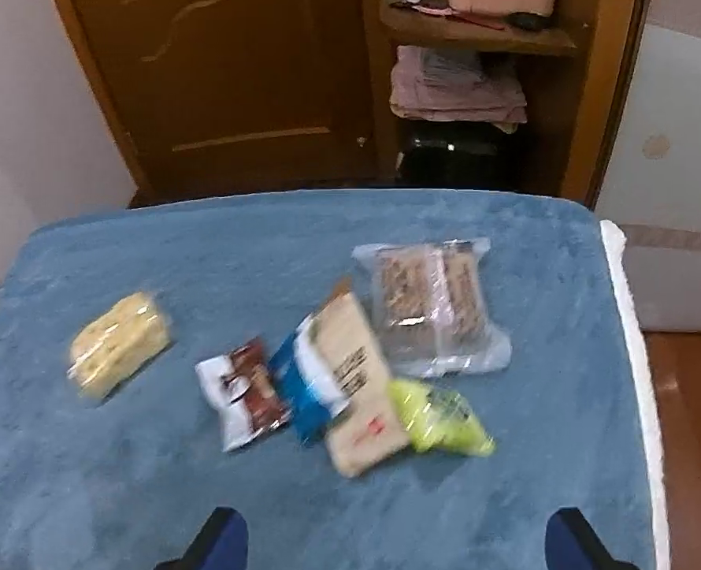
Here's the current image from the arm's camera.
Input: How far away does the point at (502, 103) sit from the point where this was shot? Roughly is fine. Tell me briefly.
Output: It's about 932 mm away.
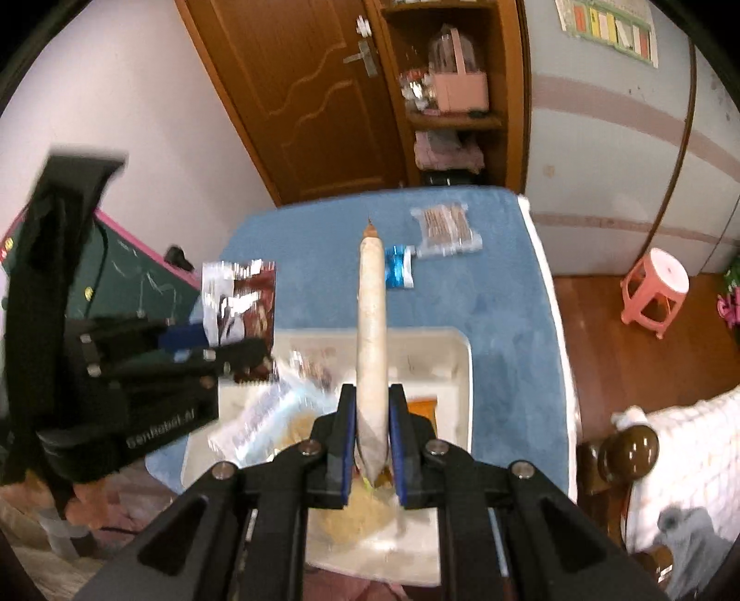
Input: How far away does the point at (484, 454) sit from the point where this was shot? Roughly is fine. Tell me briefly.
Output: It's about 274 mm away.
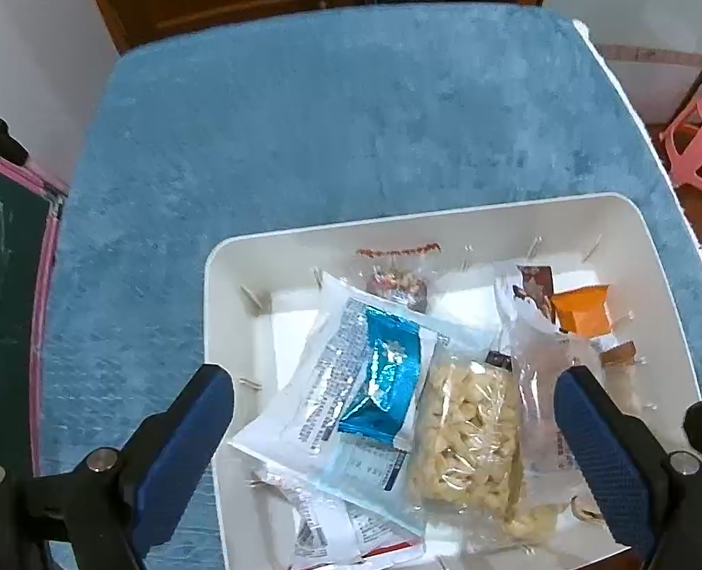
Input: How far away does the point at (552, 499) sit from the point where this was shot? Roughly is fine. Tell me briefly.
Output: It's about 211 mm away.
